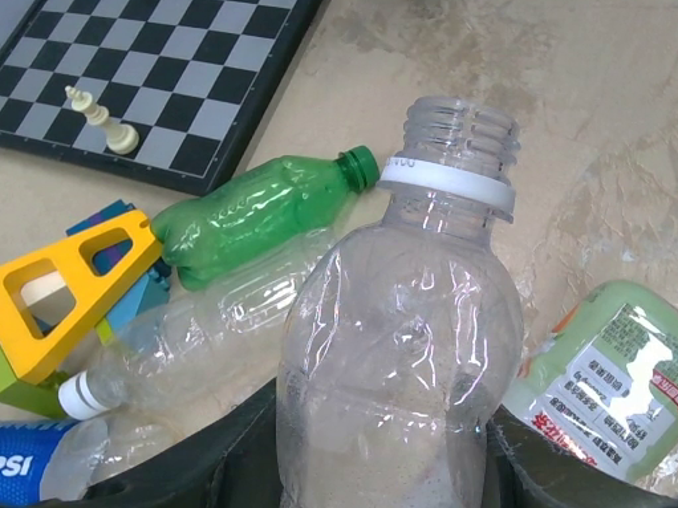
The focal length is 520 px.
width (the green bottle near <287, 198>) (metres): 0.05
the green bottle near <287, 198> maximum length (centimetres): 16
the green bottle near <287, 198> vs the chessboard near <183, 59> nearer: green bottle
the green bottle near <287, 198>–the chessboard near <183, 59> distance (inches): 8
